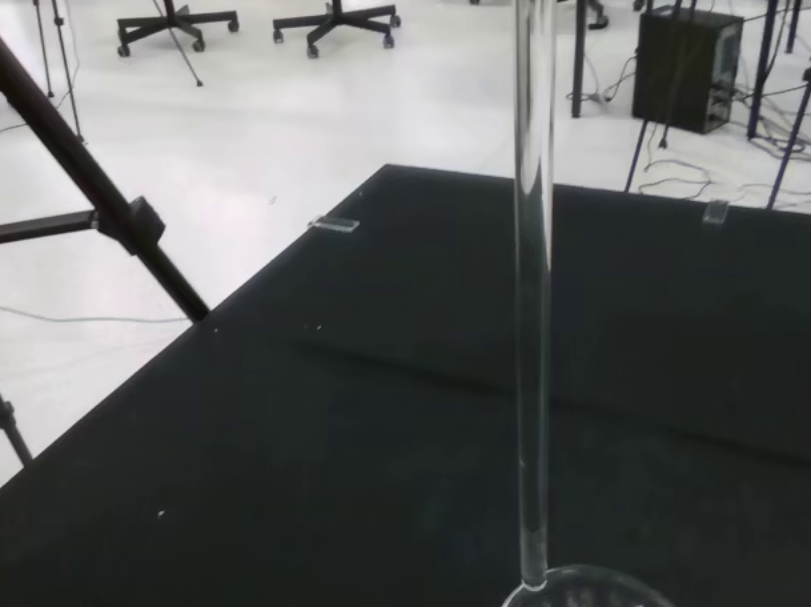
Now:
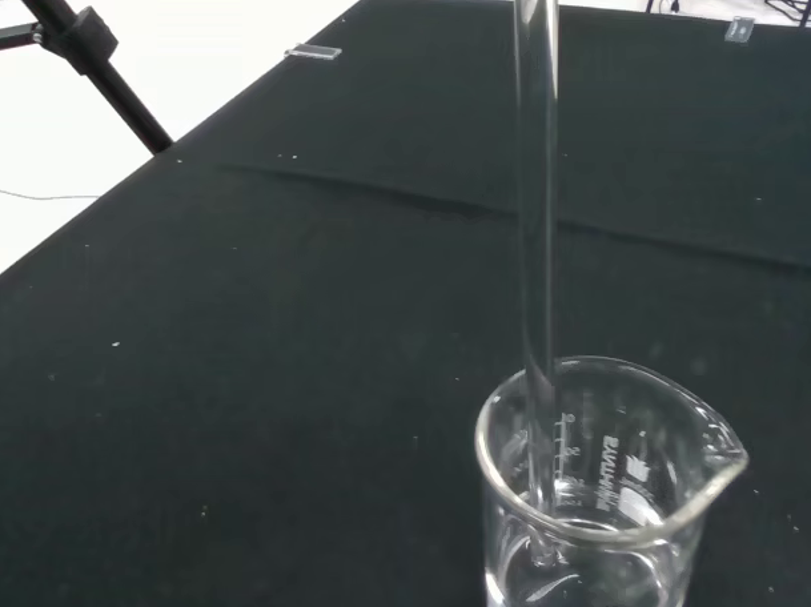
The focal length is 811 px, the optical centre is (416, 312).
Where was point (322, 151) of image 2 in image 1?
[343, 323]
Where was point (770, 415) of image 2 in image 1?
[746, 597]
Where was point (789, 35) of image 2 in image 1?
[760, 219]
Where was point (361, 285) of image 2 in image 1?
[380, 458]
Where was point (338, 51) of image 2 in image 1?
[356, 223]
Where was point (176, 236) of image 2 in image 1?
[212, 406]
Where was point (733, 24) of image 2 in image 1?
[709, 207]
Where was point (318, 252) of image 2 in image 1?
[341, 424]
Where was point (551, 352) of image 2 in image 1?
[552, 533]
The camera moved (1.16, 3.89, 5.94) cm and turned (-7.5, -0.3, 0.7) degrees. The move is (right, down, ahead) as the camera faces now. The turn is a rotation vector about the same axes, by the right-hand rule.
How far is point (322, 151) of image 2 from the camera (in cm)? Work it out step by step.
Same point in image 1: (343, 323)
Lens distortion: small
Without the rotation = (343, 323) rotated by (7.5, 0.3, -0.7) degrees = (346, 217)
Shift in y = 217 - 151 = 66 px
Pixels from centre = 217 - 312 = -95 px
Depth = (focal length * move down - pixels from centre * move ahead) / shift = (811 * 3.89 - (-95) * 5.94) / 66 = (3154.79 - (-564.3)) / 66 = 3719.09 / 66 = 56.3 cm
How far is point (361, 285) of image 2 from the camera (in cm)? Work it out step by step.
Same point in image 1: (380, 458)
Lens distortion: small
Without the rotation = (380, 458) rotated by (7.5, 0.3, -0.7) degrees = (386, 351)
Shift in y = 351 - 285 = 66 px
Pixels from centre = 351 - 312 = 39 px
Depth = (focal length * move down - pixels from centre * move ahead) / shift = (811 * 3.89 - 39 * 5.94) / 66 = (3154.79 - 231.66) / 66 = 2923.13 / 66 = 44.3 cm
